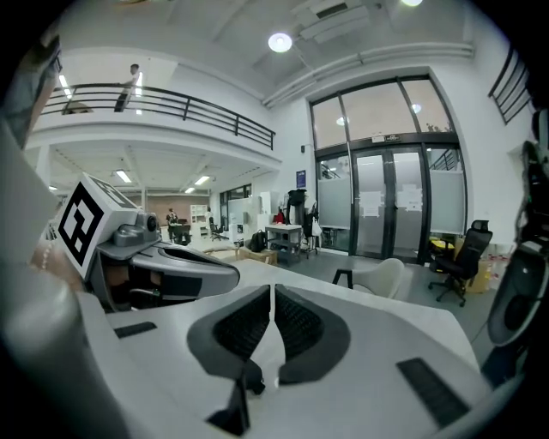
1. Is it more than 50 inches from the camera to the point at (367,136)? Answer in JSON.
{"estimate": true}
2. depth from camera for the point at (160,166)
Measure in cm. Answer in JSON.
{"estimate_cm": 294.3}
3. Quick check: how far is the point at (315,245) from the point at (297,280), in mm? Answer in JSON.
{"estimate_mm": 2777}
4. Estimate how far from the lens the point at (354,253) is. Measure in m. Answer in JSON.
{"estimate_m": 2.731}
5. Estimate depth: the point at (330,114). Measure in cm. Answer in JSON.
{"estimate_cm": 269.6}
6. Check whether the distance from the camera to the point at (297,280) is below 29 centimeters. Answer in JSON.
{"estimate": false}
